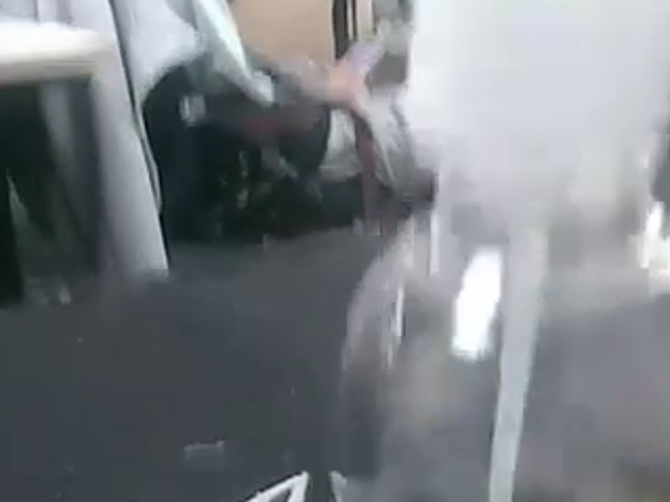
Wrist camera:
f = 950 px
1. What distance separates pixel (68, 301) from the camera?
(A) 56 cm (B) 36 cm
(B)
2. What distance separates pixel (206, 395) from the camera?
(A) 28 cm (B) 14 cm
(A)
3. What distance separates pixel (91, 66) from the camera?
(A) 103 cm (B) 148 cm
(B)
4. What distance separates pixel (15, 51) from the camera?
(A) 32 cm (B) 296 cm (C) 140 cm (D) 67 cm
(C)
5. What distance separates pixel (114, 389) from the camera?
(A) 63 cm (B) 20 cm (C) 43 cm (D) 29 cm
(D)
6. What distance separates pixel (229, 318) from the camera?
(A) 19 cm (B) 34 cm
(B)
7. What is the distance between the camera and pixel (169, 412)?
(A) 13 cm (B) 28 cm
(B)
